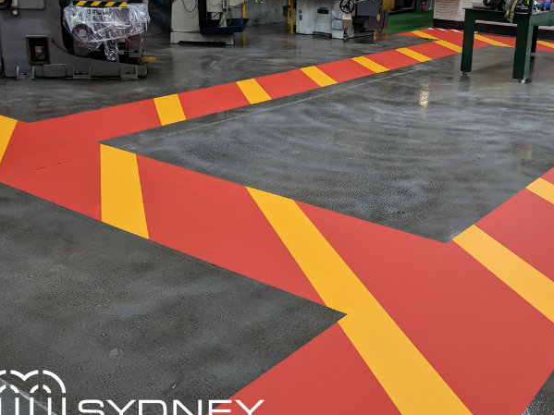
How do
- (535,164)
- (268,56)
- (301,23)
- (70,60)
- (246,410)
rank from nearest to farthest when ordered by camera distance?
1. (246,410)
2. (535,164)
3. (70,60)
4. (268,56)
5. (301,23)

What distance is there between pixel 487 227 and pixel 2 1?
5406 millimetres

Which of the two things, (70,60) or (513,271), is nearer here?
(513,271)

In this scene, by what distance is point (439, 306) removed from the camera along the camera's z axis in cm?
277

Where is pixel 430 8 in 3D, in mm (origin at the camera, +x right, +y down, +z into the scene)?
(3757, -4875, 15138)

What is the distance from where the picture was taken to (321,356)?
8.07 feet

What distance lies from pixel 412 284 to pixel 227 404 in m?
1.11

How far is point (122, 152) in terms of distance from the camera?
474 cm

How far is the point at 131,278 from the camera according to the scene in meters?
3.06

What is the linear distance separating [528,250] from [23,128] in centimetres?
395

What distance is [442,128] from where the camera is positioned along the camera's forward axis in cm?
541

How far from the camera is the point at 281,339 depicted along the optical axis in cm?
257

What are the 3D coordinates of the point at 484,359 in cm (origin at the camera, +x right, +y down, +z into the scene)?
(79, 58, 241)

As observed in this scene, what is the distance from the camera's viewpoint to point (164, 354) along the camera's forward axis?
2.51m

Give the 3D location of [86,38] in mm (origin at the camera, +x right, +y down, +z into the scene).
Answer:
(-1928, -1731, 6658)

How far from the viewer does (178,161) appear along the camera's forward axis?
4.57 meters

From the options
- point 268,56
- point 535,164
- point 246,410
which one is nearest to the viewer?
point 246,410

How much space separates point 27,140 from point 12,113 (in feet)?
2.81

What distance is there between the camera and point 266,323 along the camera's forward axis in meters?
2.68

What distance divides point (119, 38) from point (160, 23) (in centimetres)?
373

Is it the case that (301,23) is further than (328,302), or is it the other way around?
(301,23)

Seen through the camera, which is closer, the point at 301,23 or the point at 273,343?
the point at 273,343

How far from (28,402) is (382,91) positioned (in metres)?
5.25
